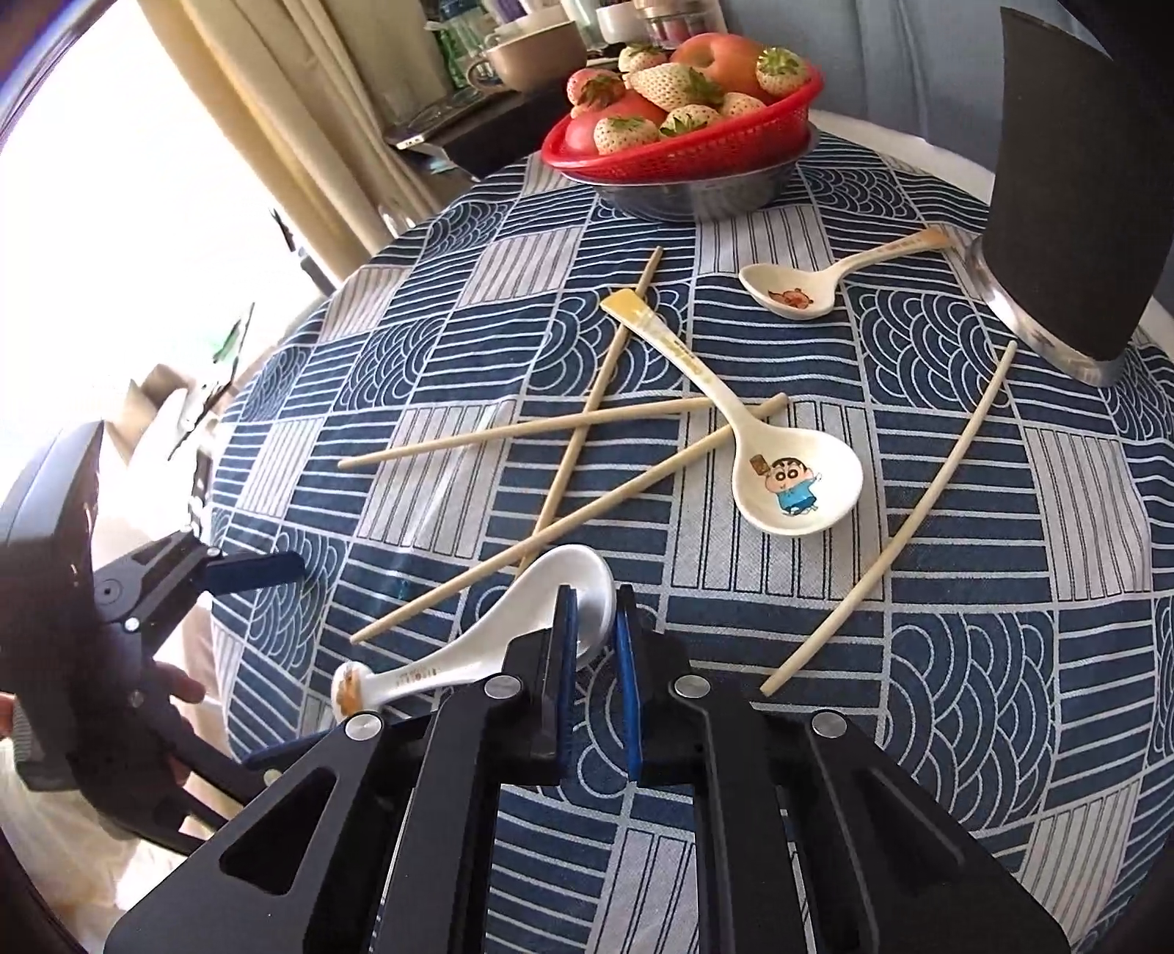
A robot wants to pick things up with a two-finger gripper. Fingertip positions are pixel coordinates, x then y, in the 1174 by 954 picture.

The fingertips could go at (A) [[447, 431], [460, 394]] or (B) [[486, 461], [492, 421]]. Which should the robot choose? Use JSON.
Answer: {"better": "B", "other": "misses"}

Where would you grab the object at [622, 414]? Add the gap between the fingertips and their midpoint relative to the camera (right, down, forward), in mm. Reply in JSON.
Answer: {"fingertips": [[485, 467], [495, 415]], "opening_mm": 27, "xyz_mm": [-41, -20, 192]}

